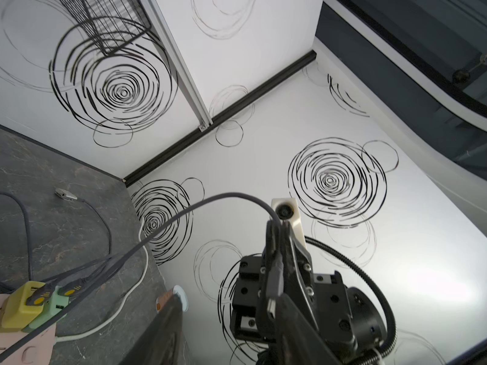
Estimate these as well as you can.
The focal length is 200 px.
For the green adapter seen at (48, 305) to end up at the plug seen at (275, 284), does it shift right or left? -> right
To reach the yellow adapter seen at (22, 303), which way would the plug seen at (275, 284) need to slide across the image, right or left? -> left
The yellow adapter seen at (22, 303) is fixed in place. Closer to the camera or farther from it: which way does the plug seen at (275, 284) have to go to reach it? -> farther
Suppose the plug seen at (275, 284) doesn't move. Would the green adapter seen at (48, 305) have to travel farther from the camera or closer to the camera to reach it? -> closer
